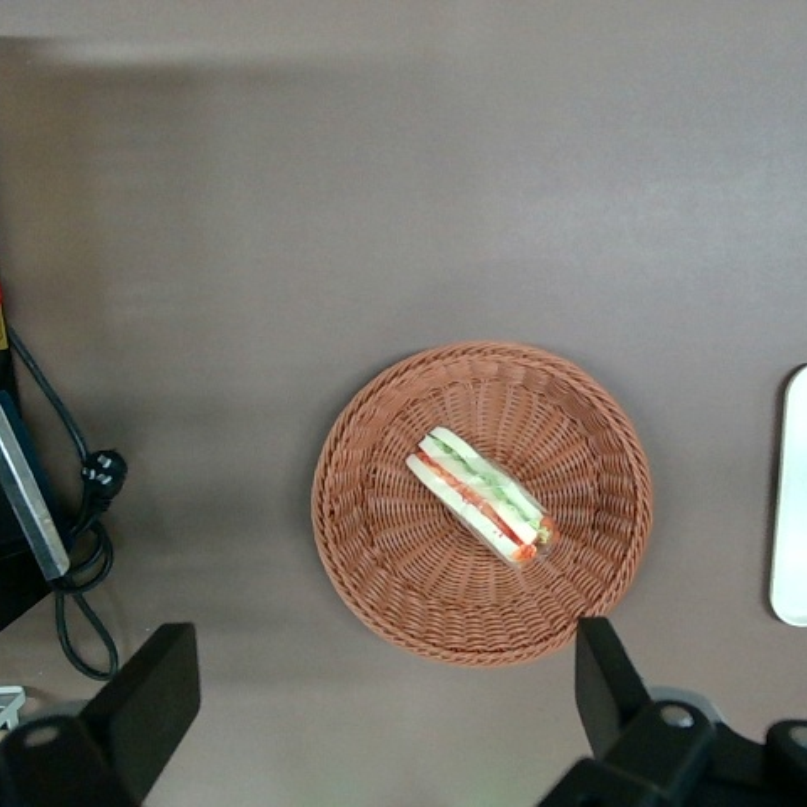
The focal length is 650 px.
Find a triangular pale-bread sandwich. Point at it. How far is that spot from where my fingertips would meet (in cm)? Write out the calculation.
Where the fingertips would meet: at (421, 621), depth ≈ 16.3 cm
Triangular pale-bread sandwich: at (485, 495), depth ≈ 51.4 cm
Forward = object depth - fingertip depth = 51.4 - 16.3 = 35.1 cm
Right of the fingertips ≈ 2.4 cm
Down from the fingertips ≈ 1.3 cm
Total distance = sqrt(forward^2 + right^2 + down^2) = sqrt(35.1^2 + 2.4^2 + 1.3^2) = 35.2 cm
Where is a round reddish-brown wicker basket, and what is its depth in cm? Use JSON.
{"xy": [602, 557], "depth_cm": 59.6}
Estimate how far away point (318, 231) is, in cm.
56.4
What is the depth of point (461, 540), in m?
0.611
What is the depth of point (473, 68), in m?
0.544
